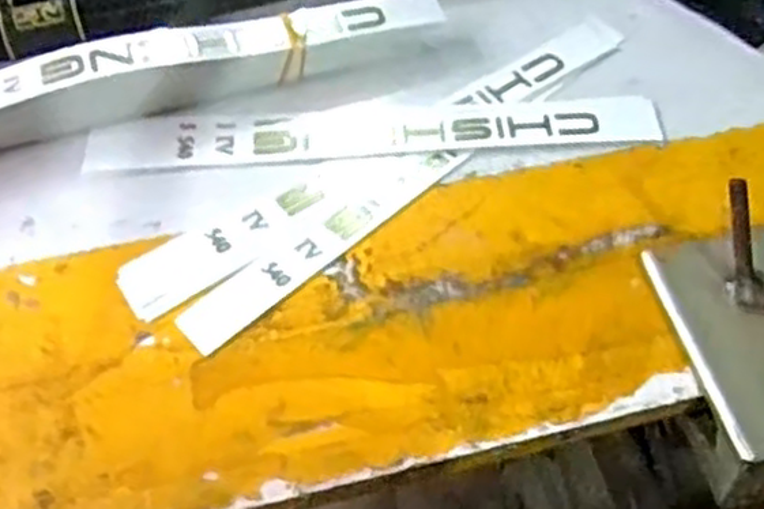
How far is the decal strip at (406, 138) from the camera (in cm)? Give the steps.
Edges: (84, 149), (657, 117)
True size ≈ 23.5 cm
Size in the image = √((657 - 84)² + (149 - 117)²) = 574 px
Focal length ≈ 940 px
Depth = focal length × true size / size in the image = 940 × 23.5 / 574 = 38.5 cm
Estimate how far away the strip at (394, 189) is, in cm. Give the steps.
Edges: (183, 335), (600, 23)
True size ≈ 20.8 cm
Size in the image = √((600 - 183)² + (335 - 23)²) = 521 px
Depth = focal length × true size / size in the image = 940 × 20.8 / 521 = 37.5 cm
